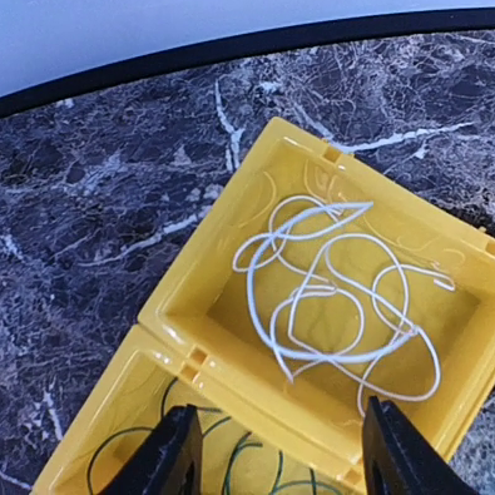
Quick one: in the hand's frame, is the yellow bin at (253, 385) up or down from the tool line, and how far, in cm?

6.0 cm down

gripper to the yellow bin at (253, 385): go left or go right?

Left

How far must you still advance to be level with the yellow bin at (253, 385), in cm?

6.4 cm

